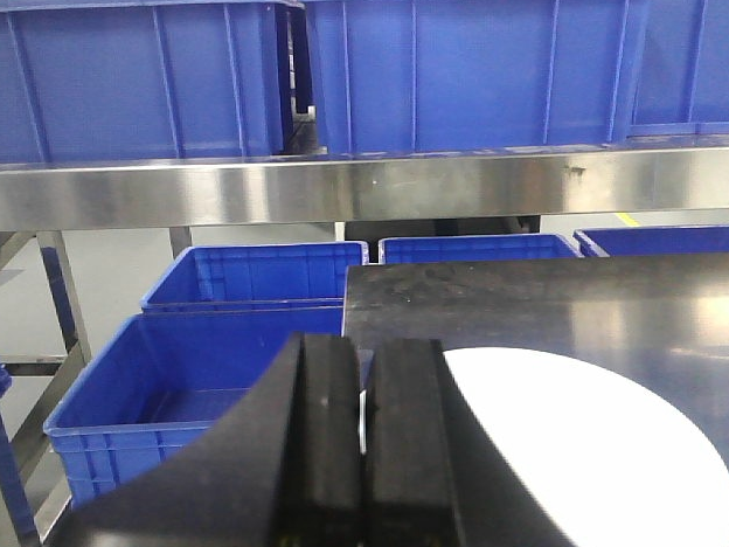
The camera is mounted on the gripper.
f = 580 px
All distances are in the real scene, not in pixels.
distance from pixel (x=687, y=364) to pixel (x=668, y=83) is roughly 0.420 m
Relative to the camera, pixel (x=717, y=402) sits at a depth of 0.346 m.
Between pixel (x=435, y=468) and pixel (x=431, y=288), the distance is 0.439 m.
